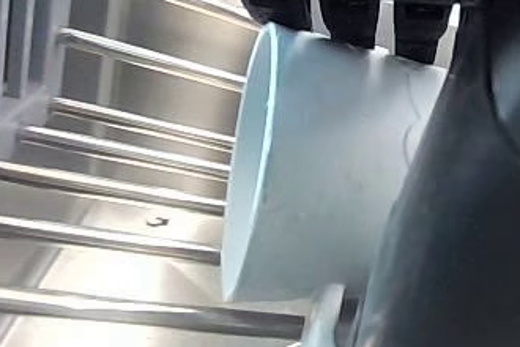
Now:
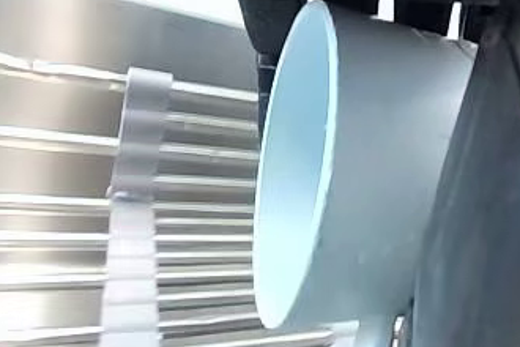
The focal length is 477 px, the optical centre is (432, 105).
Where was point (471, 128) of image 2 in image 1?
moved
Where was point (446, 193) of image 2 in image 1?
moved
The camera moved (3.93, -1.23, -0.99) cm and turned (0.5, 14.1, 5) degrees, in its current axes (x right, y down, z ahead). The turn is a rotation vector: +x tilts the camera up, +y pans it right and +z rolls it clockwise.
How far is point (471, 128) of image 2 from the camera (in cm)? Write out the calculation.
In image 1: it moved, so can't triangulate
Estimated depth ≈ 6.3 cm
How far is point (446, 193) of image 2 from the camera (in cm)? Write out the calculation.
In image 1: it moved, so can't triangulate
Estimated depth ≈ 6.9 cm
